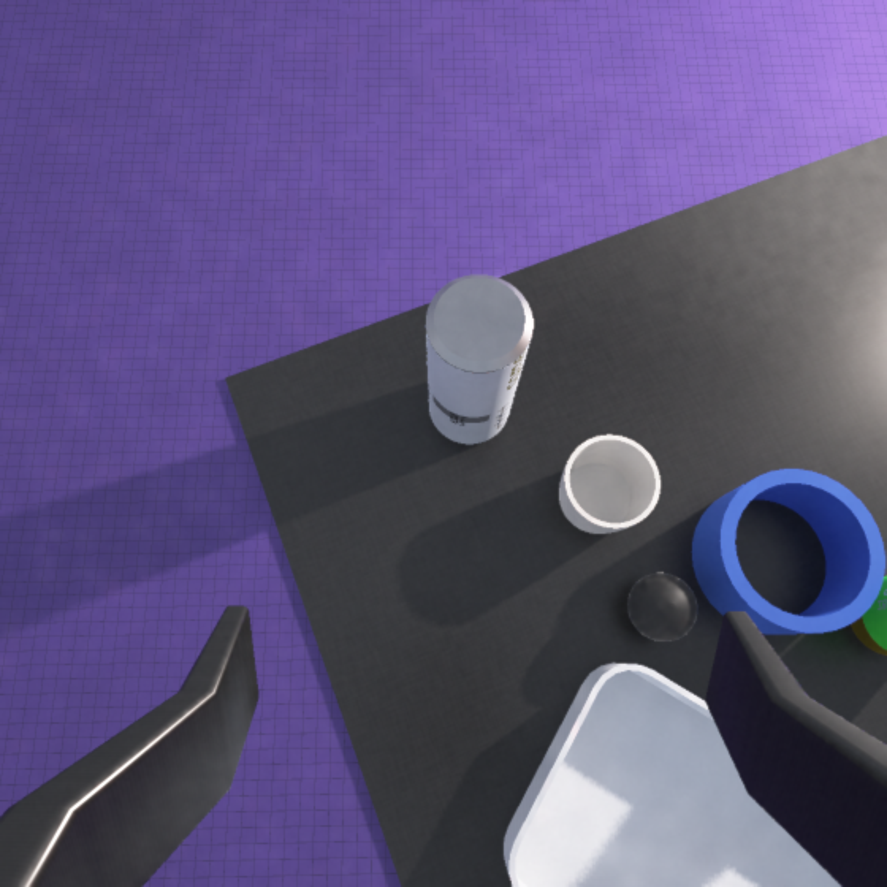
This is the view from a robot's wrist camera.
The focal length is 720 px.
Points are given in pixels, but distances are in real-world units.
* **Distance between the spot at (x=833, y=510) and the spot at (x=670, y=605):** 11.8 centimeters
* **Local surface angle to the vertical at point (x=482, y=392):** 0 deg
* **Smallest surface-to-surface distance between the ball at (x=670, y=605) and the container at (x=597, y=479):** 3.0 centimeters
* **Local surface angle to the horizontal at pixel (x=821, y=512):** 90 deg
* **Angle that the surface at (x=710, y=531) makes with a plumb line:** 0 deg
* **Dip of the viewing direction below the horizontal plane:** 74 deg
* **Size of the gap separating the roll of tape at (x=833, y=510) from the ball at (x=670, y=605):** 1.4 centimeters
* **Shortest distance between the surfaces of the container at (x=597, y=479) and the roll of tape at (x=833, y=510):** 3.8 centimeters
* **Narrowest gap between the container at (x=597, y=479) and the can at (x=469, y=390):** 4.7 centimeters
